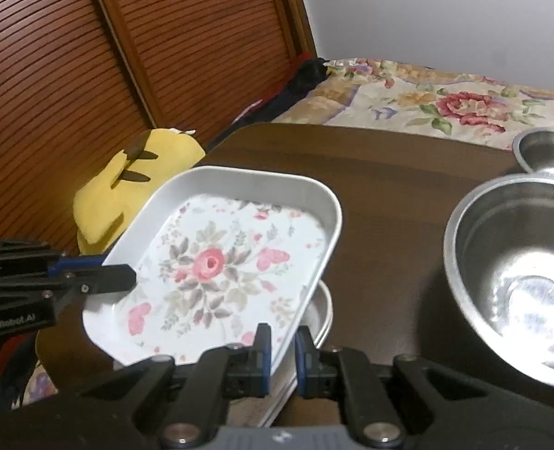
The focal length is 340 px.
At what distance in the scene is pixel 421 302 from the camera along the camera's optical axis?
0.22 metres

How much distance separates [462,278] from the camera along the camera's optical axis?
0.17 metres

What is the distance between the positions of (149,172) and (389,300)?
660 millimetres

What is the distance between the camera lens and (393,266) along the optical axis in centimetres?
25.4

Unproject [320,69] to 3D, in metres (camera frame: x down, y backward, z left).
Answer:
(-0.601, -1.206, -0.163)

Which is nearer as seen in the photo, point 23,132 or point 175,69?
point 23,132

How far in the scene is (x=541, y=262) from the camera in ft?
0.66

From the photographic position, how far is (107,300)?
19.6cm

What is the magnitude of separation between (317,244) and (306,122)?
89.1 cm

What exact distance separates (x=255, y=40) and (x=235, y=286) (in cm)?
115.1

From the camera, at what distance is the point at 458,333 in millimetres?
195

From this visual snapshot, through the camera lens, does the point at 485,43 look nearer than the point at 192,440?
No

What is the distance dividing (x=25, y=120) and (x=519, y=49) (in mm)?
2162

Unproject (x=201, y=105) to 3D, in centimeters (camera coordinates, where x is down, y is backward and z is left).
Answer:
(-37.2, -99.5, 23.3)

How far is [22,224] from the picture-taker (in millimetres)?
652

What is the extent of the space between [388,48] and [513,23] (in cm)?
81.3

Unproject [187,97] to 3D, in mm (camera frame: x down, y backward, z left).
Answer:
(-384, -946, 266)

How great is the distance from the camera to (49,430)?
43 mm

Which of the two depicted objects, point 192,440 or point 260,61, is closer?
point 192,440

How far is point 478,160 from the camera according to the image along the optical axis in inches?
12.61

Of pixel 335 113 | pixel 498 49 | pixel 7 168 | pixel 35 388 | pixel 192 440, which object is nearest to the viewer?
pixel 192 440

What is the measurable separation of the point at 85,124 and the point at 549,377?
0.94 m

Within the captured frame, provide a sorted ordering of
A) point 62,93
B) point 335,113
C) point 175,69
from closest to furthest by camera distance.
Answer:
point 62,93 < point 175,69 < point 335,113
